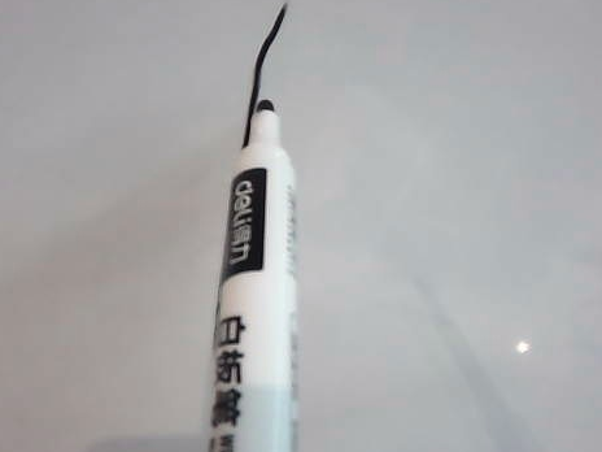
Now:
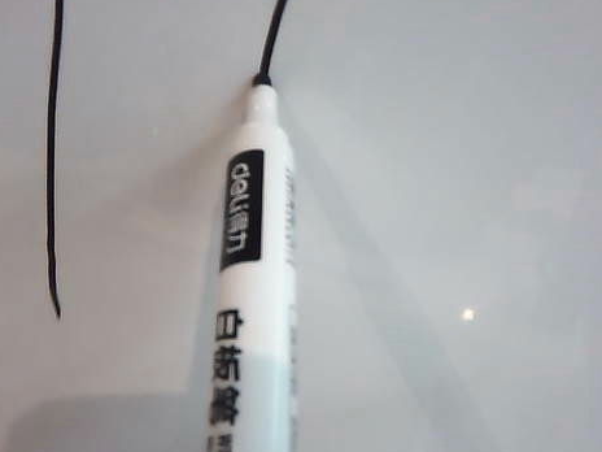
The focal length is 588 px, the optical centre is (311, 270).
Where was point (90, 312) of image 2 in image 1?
hidden
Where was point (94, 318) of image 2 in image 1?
hidden
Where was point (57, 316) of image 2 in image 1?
hidden
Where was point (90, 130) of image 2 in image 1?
hidden
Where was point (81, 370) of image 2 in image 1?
hidden
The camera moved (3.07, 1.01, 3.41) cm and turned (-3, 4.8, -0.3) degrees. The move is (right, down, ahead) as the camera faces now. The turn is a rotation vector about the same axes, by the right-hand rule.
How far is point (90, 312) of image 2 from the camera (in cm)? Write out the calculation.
Same point in image 1: hidden, so can't triangulate
Estimated depth: about 18.8 cm
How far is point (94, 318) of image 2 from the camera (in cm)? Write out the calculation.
Same point in image 1: hidden, so can't triangulate
Estimated depth: about 18.9 cm
